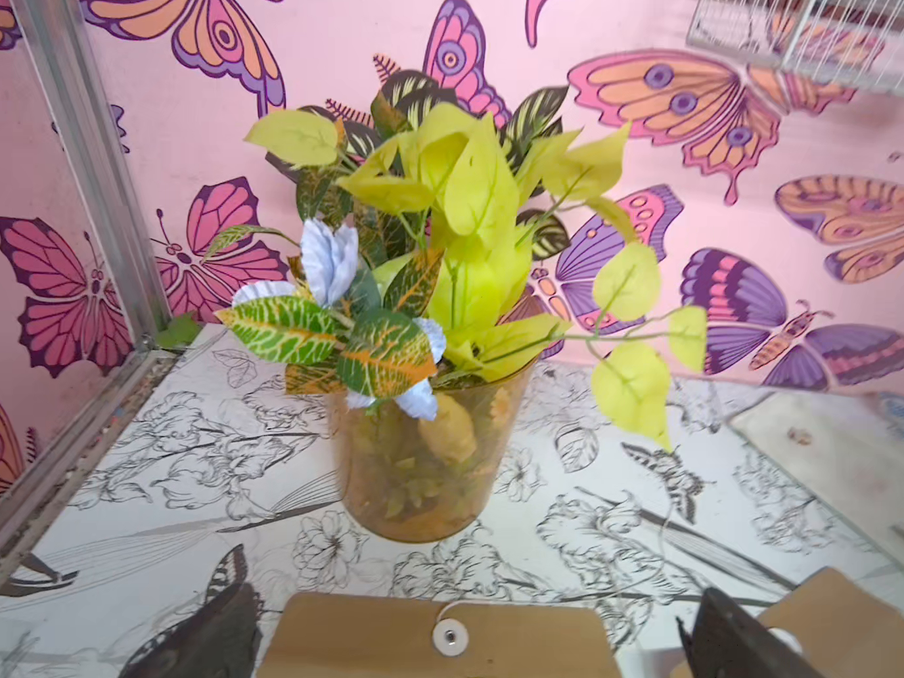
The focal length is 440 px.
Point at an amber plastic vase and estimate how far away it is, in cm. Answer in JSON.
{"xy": [414, 468], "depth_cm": 29.0}
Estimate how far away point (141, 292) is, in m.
0.492
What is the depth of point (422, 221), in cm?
28.3
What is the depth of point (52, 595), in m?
0.291
